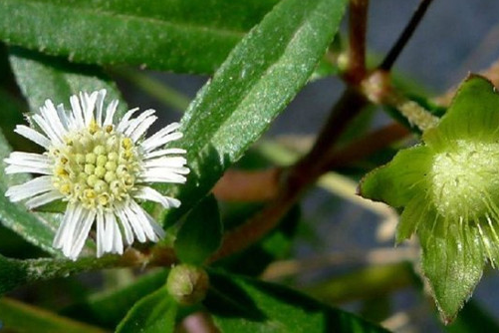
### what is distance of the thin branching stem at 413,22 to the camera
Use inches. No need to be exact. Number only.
3

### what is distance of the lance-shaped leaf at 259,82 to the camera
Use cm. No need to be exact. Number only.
7

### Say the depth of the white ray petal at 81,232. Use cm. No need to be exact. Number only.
7

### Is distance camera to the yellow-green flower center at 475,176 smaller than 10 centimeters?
Yes.

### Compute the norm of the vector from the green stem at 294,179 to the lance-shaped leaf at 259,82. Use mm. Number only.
14

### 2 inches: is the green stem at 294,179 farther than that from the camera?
Yes.

